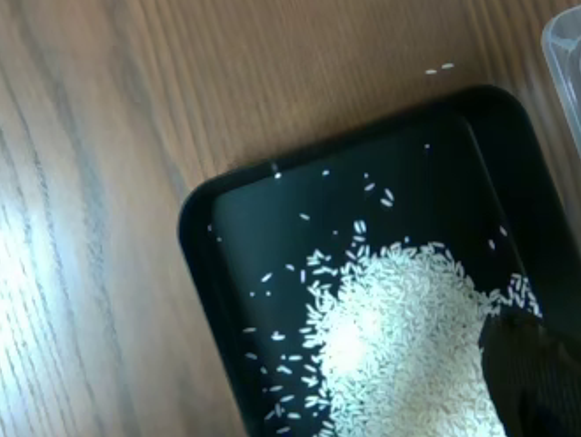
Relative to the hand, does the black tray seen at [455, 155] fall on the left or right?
Right, I think.
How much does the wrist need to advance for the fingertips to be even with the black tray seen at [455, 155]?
0.215 metres in the pointing direction.
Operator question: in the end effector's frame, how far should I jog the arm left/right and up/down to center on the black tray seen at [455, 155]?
Move the gripper 0.128 metres right and 0.078 metres down.
